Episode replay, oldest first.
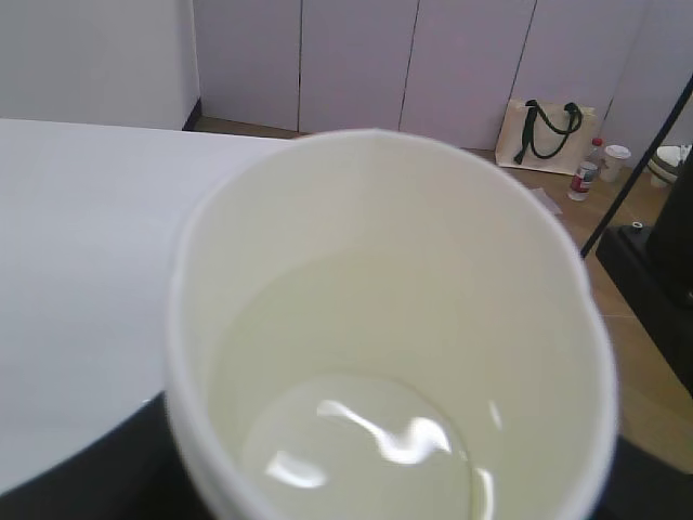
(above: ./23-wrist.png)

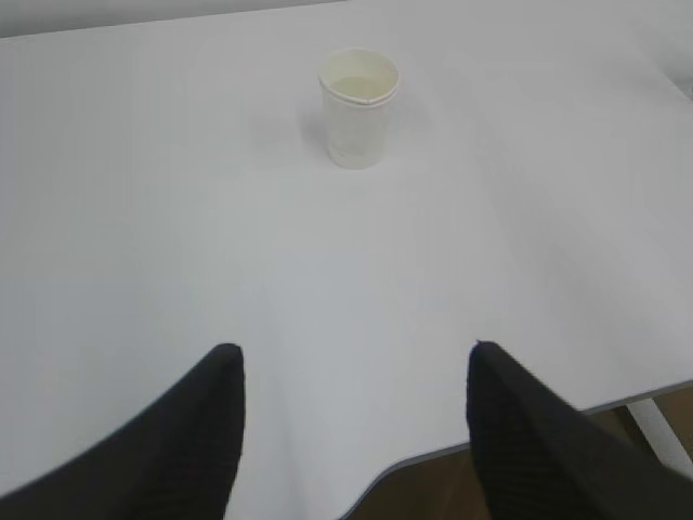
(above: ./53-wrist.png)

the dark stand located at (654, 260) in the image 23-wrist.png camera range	0.3 m
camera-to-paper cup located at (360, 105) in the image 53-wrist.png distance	0.4 m
